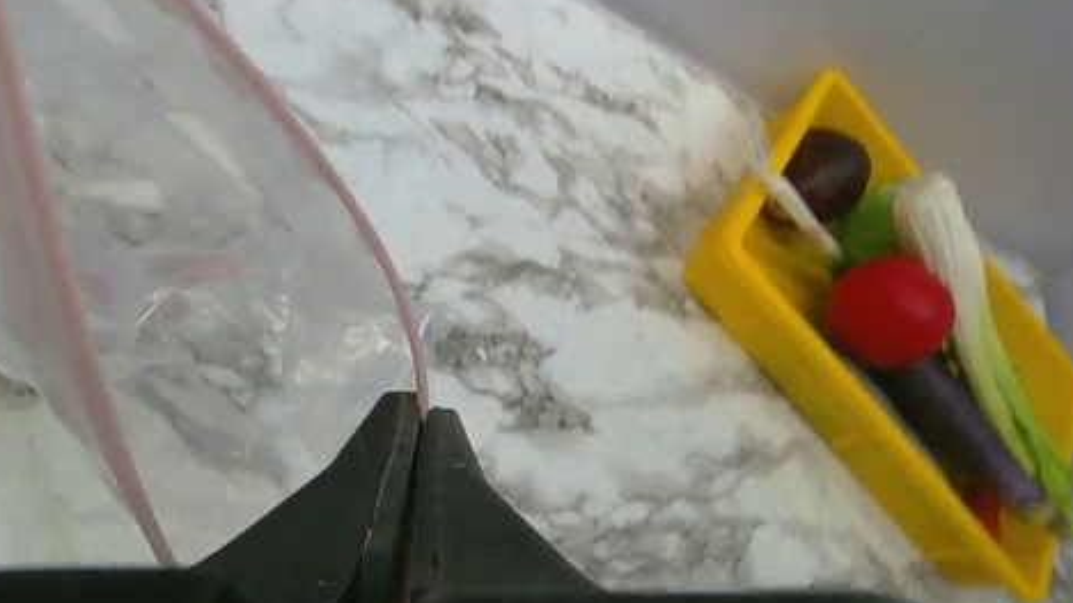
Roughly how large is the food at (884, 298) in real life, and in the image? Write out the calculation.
True size ≈ 7.7 cm
Edge pixels: (872, 259), (906, 363)
Size in the image = √((906 - 872)² + (363 - 259)²) = 109 px
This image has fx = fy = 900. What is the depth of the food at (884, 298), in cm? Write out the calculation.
Distance = focal length × true size / size in the image = 900 × 7.7 / 109 = 63.6 cm
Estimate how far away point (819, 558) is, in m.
0.633
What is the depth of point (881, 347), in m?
0.624
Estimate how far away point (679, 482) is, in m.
0.587
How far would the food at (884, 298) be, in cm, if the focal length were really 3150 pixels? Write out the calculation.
Distance = focal length × true size / size in the image = 3150 × 7.7 / 109 = 222.5 cm
